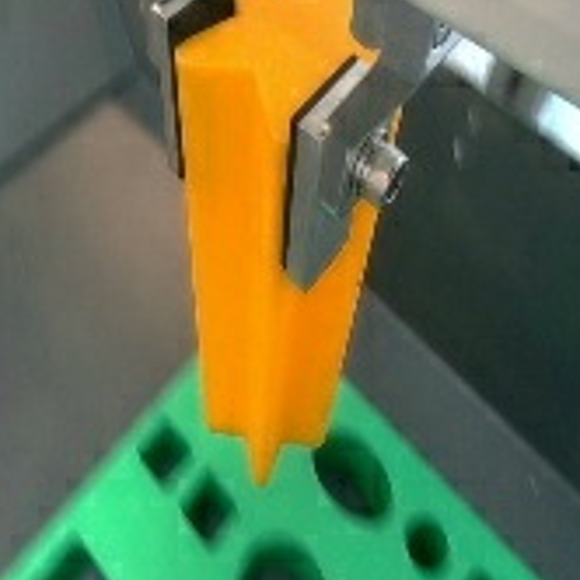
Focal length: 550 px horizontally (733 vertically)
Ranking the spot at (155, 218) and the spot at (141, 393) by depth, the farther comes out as the spot at (155, 218).
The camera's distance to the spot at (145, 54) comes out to 556 mm.
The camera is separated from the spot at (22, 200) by 476 mm.
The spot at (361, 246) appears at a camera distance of 160 mm.
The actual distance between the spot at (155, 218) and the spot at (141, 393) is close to 133 mm.
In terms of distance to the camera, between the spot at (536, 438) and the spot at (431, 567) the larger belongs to the spot at (536, 438).
